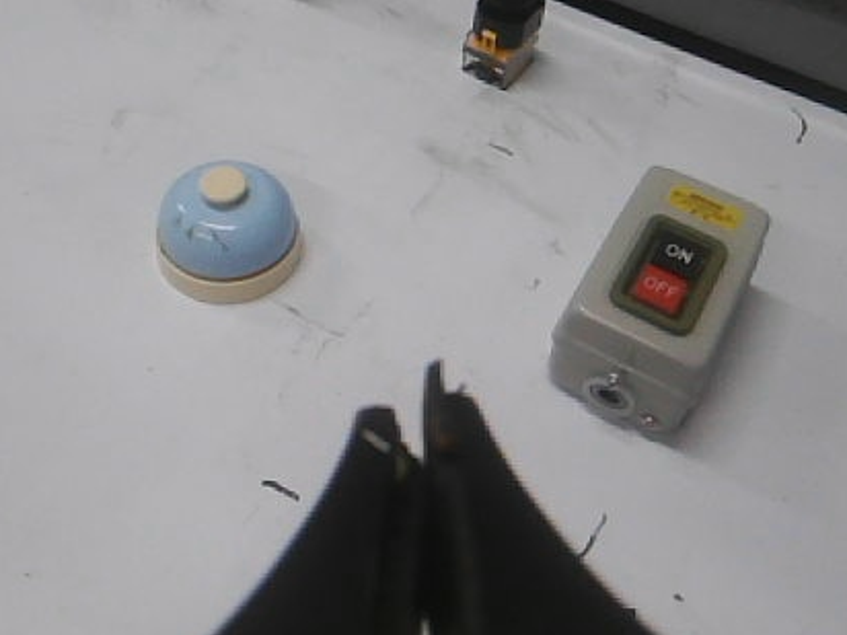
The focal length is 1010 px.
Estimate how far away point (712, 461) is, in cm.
39.7
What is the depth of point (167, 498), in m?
0.369
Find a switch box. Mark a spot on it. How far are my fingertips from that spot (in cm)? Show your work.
Where the fingertips would meet: pixel (427, 481), depth ≈ 11.7 cm
Switch box: pixel (642, 325), depth ≈ 37.6 cm
Forward = object depth − fingertip depth = 37.6 − 11.7 = 25.9 cm
Right of the fingertips ≈ 8.7 cm
Down from the fingertips ≈ 1.3 cm
Total distance = √(forward² + right² + down²) = √(25.9² + 8.7² + 1.3²) = 27.4 cm
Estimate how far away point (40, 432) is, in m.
0.383
